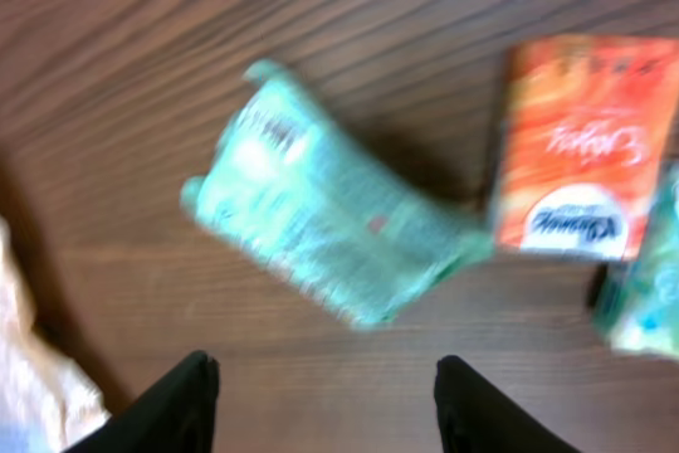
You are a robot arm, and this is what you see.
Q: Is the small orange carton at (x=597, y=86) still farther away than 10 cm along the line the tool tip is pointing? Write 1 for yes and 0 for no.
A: 0
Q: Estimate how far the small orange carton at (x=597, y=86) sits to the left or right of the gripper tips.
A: Roughly 8.5 cm right for the small orange carton at (x=597, y=86).
